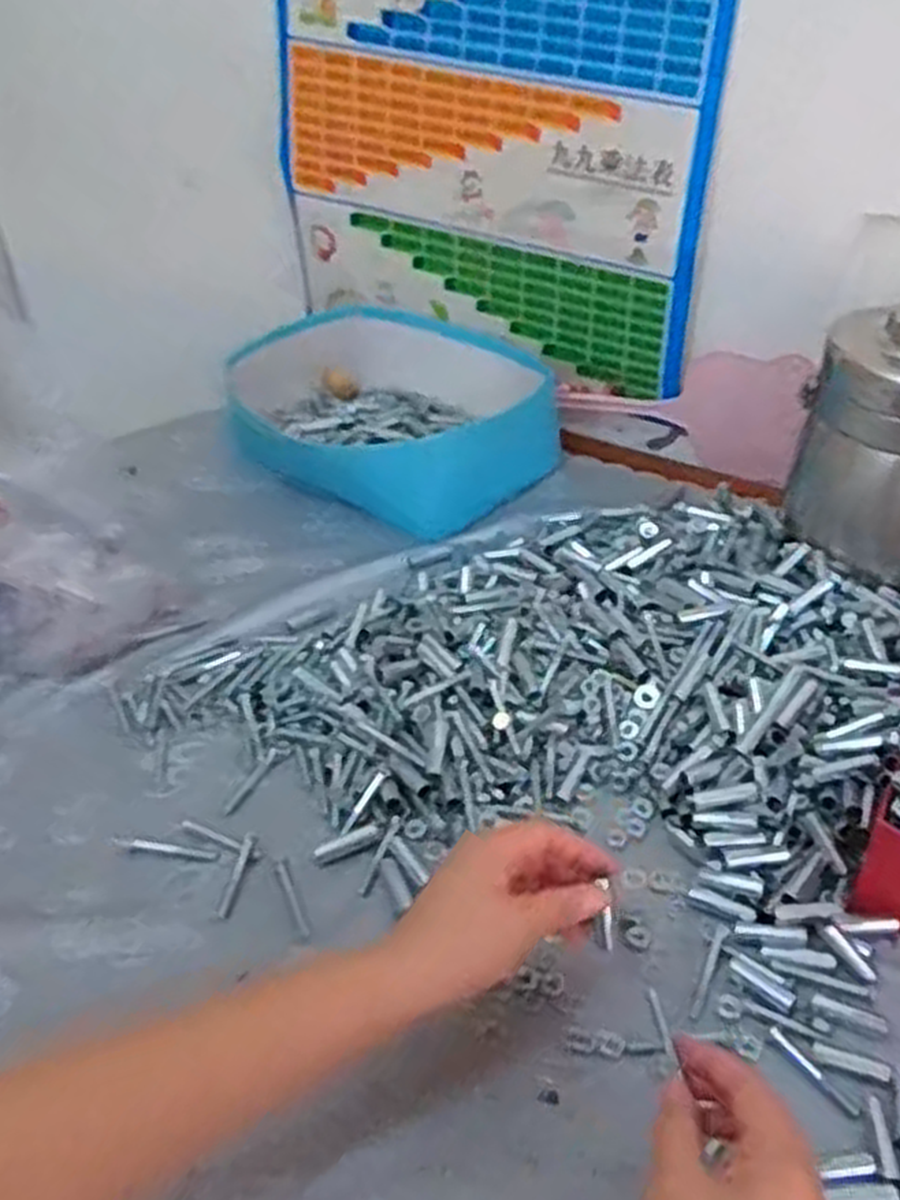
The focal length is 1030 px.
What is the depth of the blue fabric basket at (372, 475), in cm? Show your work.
Edges: (241, 346), (544, 478)
Actual span ~ 32.6 cm
Span in the image = sqrt((544 - 241)**2 + (478 - 346)**2) = 331 px
Depth = focal length * actual span / span in the image = 1030 * 32.6 / 331 = 101.4 cm
